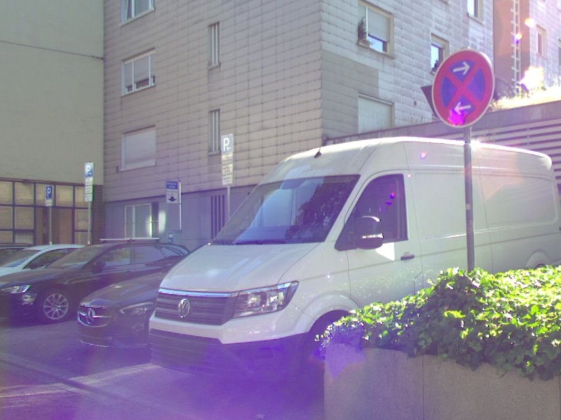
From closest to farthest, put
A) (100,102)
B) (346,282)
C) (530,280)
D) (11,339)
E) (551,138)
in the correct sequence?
(530,280) → (346,282) → (11,339) → (551,138) → (100,102)

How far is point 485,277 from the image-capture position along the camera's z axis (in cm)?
657

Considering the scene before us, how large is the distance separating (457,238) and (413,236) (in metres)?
0.86

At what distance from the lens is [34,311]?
11.4 meters

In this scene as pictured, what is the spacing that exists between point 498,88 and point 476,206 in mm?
3206

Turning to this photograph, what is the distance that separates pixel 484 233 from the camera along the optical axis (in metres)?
7.36

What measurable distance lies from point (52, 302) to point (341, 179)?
7529 mm

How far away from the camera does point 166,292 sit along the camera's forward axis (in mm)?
5957

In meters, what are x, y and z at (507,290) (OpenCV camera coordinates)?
(1.71, 0.59, 4.32)

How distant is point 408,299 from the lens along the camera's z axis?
5.20 m

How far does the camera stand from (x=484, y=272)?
7.33 meters

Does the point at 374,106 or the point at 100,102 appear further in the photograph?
the point at 100,102

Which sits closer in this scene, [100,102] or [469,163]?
[469,163]

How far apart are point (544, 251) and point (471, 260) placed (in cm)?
224

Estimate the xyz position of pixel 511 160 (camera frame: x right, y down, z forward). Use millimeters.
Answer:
(3277, -676, 8209)

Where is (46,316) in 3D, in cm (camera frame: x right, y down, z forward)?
(-420, 191, 1151)

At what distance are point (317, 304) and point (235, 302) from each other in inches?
28.8

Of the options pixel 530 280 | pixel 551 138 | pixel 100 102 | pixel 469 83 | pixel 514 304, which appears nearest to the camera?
pixel 514 304

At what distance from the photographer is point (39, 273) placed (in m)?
11.9

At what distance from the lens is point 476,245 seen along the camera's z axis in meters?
7.24

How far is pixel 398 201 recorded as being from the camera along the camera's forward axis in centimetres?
635

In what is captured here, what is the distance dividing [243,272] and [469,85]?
2.44 m

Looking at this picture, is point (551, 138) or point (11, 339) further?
point (551, 138)
